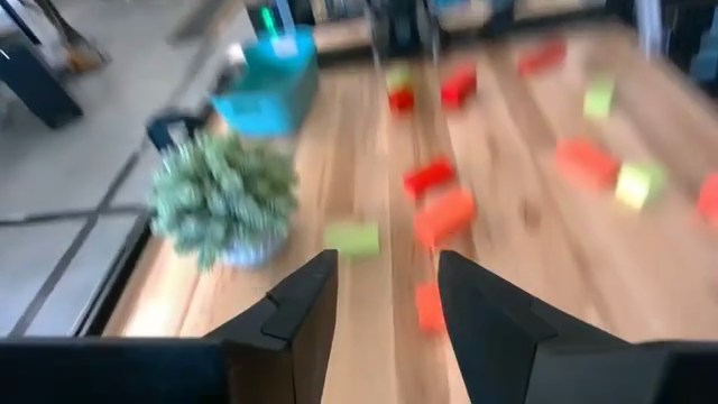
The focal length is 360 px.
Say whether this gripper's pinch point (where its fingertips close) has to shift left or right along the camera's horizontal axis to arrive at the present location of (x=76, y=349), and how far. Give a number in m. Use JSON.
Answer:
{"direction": "left", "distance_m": 0.038}

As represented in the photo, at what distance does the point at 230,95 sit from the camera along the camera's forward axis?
0.610 metres

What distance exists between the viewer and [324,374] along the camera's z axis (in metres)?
0.087

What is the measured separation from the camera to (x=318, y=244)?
0.425 metres

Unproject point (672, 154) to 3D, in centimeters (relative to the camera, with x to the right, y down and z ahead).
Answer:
(35.7, -5.9, 41.3)

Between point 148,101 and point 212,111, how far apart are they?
2817mm

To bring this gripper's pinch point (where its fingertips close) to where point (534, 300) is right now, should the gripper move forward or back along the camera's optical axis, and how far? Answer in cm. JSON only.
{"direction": "back", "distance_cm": 3.6}

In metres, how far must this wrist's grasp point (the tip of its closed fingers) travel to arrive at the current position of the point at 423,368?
0.239

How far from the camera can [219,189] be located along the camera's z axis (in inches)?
13.23

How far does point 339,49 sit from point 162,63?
3.494 metres

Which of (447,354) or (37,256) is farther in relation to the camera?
(37,256)

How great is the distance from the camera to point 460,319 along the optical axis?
0.088 meters

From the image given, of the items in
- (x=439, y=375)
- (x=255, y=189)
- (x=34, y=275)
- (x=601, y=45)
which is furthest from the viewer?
(x=34, y=275)

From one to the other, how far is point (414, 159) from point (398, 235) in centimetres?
12.7

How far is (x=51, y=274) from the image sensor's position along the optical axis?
71.12 inches

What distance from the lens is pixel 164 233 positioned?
0.332 metres

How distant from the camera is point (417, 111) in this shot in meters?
0.563

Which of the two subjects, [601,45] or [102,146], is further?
[102,146]

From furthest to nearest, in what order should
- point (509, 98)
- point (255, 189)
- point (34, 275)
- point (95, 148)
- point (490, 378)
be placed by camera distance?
point (95, 148), point (34, 275), point (509, 98), point (255, 189), point (490, 378)

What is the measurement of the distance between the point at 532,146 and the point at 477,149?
0.224 feet

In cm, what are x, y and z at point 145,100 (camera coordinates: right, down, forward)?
(-180.2, -87.5, 300.3)

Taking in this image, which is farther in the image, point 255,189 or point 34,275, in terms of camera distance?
point 34,275

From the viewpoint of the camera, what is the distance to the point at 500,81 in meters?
0.577

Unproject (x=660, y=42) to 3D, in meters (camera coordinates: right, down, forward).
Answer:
(0.464, -0.253, 0.558)

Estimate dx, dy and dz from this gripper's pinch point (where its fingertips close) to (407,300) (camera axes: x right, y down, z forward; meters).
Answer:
(0.035, 0.074, 0.247)

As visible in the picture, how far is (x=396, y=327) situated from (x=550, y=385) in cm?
29.8

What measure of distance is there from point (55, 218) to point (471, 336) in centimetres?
275.4
